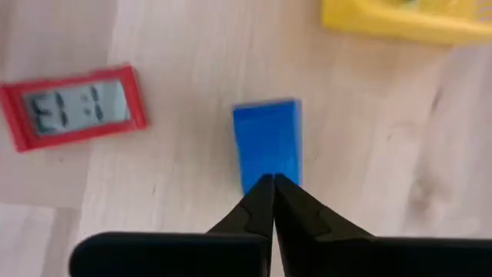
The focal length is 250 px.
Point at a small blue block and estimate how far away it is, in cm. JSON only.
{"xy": [265, 138], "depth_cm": 14.4}
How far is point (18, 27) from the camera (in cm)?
12.8
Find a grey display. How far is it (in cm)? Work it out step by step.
Pixel: (72, 108)
Endpoints: (73, 86), (80, 129)
Size in the image = √((80 - 73)² + (129 - 86)²) = 44 px
True size ≈ 2.2 cm
Depth = focal length × true size / size in the image = 250 × 2.2 / 44 = 12.5 cm
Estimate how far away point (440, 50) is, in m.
0.194
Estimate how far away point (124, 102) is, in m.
0.134
